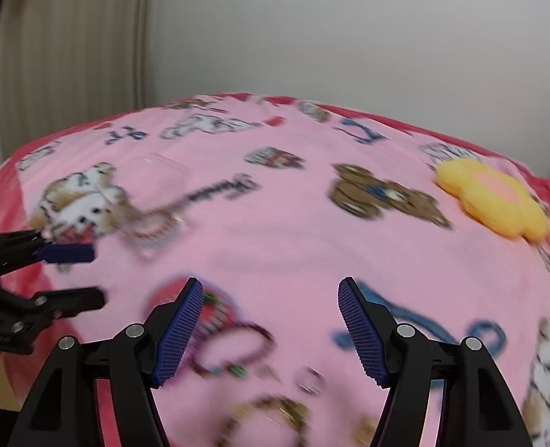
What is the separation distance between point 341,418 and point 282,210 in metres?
0.262

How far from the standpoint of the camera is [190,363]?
0.168 m

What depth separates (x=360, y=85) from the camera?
1.091 meters

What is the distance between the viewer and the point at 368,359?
77 millimetres

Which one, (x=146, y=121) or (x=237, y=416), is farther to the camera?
(x=146, y=121)

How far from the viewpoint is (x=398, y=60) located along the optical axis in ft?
3.012

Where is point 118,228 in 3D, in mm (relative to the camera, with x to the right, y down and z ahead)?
(-206, 8, 287)

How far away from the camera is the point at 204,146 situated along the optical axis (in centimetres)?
52.9

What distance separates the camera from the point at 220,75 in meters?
1.486

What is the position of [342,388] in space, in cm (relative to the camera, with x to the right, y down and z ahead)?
(5.2, 12.6, 15.8)

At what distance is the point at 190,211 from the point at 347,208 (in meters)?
0.221

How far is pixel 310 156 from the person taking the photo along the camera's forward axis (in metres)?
0.508

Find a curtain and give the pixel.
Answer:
(67, 41)

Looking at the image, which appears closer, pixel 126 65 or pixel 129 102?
pixel 126 65

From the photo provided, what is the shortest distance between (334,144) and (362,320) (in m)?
0.574

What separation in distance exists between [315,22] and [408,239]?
51.01 inches

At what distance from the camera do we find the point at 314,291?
237 mm

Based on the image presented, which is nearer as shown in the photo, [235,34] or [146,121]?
[146,121]
